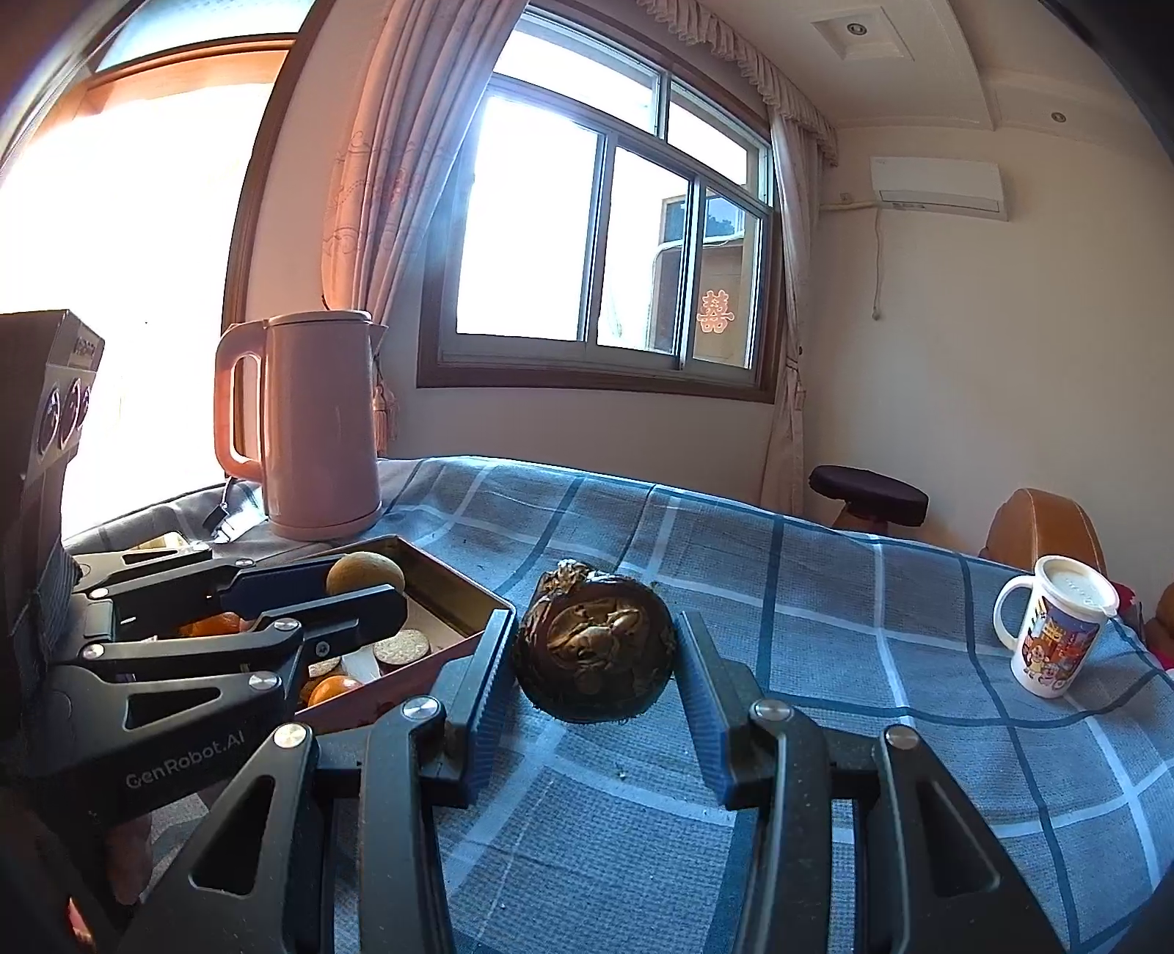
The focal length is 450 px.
Question: To make the dark wrinkled fruit located at [596, 637]'s bounding box enclose the pink kettle as well, do you extend it on the left or right side?
Answer: Left

Question: Suppose the image is rotated 180 degrees. Which of the pink kettle or the dark wrinkled fruit located at [596, 637] would end up nearer the top edge?
Answer: The dark wrinkled fruit

Question: Would the tan round fruit located at [356, 571] need a longer hook than the pink kettle to pull it in to the camera?
Answer: No

Question: Suppose the dark wrinkled fruit located at [596, 637] is centered in the frame; which way should the camera turn to center the pink kettle instead, left or right?
Answer: Left

Question: If the dark wrinkled fruit located at [596, 637] were put where the pink kettle is and the pink kettle where the dark wrinkled fruit located at [596, 637] is, would the pink kettle be moving away from the camera?
Answer: No

Question: Suppose two grippers wait at opposite side edges of the image. Which one, right or left, has the longer reach to the tan round fruit located at [356, 571]?
Answer: Right

